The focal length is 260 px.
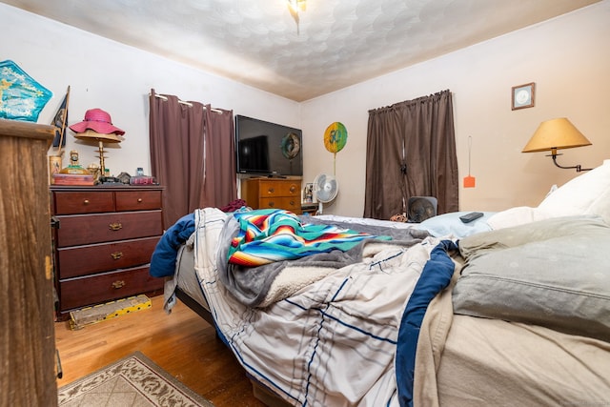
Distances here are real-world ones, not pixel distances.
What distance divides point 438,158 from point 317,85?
6.35 feet

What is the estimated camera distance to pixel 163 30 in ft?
7.95

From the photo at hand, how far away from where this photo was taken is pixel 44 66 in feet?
7.36

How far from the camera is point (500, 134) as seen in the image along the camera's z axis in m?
2.63

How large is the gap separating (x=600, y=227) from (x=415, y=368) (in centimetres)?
73

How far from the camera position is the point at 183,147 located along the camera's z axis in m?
3.03

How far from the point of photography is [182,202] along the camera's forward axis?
3023 millimetres

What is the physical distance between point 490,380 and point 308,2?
8.13 feet

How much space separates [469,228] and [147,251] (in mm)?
2505

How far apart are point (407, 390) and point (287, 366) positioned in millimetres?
383

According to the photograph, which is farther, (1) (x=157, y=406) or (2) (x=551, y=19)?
(2) (x=551, y=19)

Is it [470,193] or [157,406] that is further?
[470,193]

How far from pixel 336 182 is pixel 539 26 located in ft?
8.33

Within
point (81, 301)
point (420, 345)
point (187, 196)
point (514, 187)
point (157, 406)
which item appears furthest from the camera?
point (187, 196)

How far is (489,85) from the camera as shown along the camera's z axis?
8.77 feet

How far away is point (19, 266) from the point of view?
37cm

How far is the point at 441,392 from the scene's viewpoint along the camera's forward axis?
552mm

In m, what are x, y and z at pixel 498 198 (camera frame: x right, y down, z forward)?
(1.95, -0.05, 2.66)

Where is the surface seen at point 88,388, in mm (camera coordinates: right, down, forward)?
(-1014, 865, 1231)

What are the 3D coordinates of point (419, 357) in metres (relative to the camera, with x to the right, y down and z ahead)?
(0.24, 0.33, 0.56)

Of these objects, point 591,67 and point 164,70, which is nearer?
point 591,67

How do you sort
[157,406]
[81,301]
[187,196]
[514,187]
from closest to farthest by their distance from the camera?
[157,406] < [81,301] < [514,187] < [187,196]

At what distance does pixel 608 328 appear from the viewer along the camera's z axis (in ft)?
1.55
